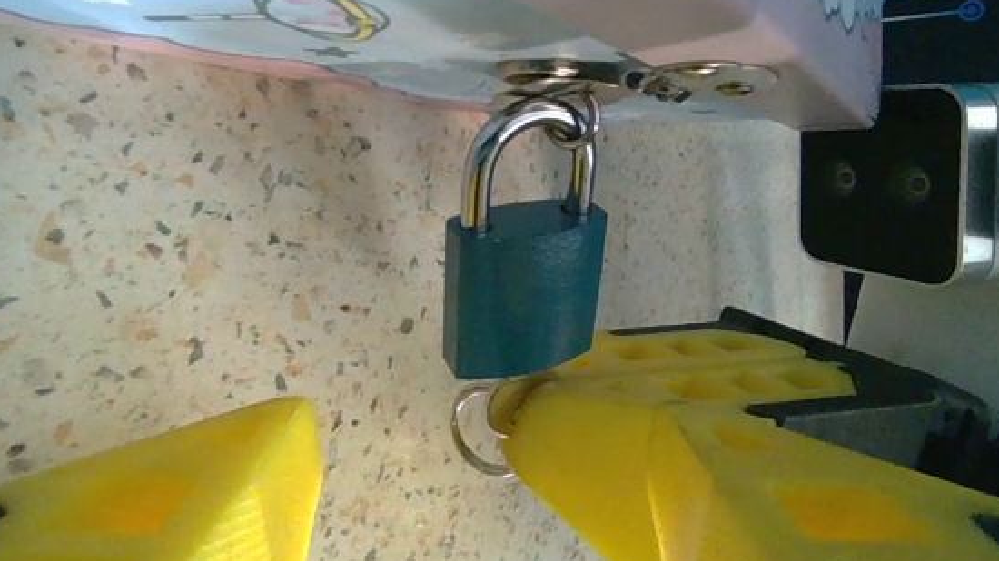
Depth reading at the small teal padlock at [522, 284] in cm? Roughly is fine.
Answer:
10cm
